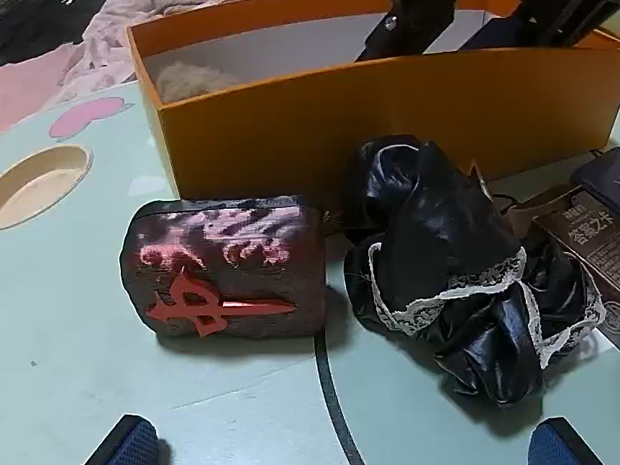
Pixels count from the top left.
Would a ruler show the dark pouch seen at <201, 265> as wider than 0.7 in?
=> Yes.
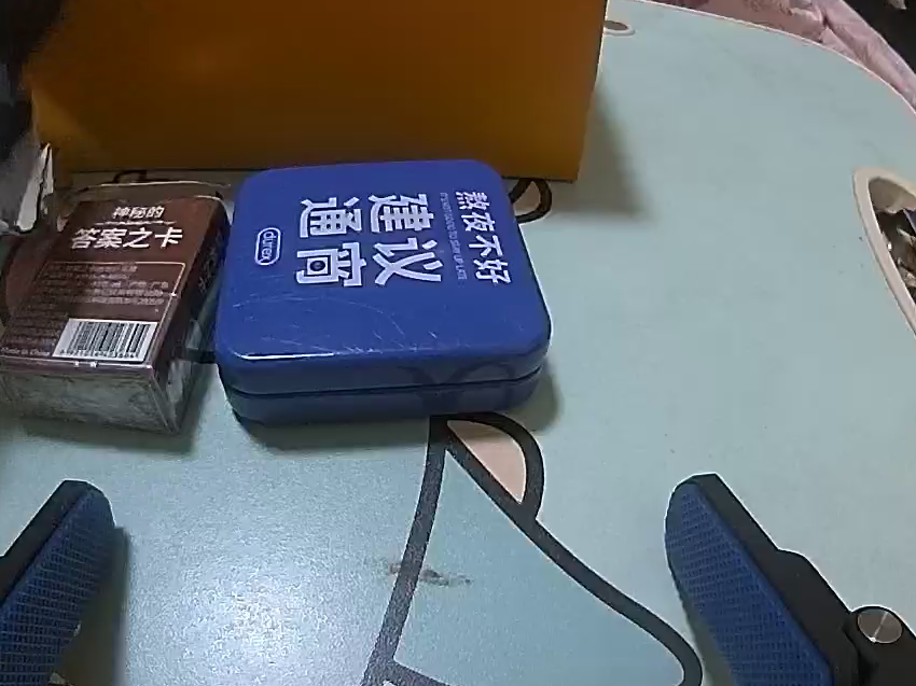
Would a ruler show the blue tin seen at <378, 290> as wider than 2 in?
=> Yes.
